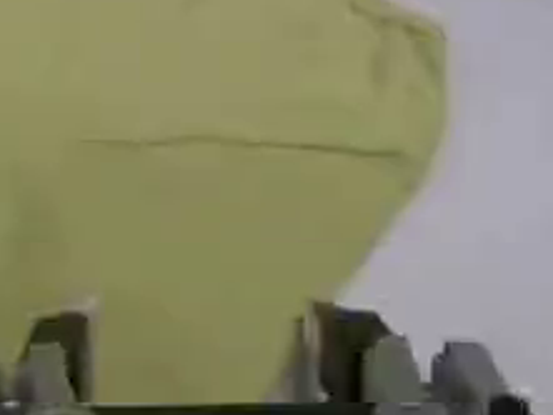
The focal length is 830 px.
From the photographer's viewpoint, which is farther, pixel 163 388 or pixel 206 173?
pixel 206 173

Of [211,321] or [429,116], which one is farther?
[429,116]

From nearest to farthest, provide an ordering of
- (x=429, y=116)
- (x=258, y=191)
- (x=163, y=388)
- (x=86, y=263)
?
(x=163, y=388) → (x=86, y=263) → (x=258, y=191) → (x=429, y=116)

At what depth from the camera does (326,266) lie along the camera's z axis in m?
0.265

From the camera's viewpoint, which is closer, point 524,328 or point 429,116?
point 524,328

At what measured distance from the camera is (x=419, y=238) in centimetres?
28.6

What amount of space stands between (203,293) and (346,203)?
69 millimetres

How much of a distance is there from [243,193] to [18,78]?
4.50 inches

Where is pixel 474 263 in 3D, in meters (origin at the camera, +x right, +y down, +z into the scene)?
(0.063, 0.018, 0.278)

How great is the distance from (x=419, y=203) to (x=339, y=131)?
45 millimetres

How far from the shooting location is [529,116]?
0.364 m

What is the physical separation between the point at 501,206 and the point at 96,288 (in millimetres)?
150

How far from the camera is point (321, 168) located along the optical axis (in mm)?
306

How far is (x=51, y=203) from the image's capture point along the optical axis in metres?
0.268

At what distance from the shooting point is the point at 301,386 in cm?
22.6

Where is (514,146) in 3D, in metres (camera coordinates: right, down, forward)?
(0.094, -0.025, 0.343)

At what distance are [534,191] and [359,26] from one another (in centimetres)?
13.1

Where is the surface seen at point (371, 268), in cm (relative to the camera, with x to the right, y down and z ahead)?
(2.9, 1.9, 27.0)

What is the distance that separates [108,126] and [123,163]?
2.5 cm

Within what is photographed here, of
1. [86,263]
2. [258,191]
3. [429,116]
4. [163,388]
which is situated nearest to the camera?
[163,388]

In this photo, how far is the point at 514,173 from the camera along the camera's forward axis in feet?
1.068

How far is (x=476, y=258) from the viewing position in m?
0.281

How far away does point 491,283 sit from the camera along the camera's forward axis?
273 mm
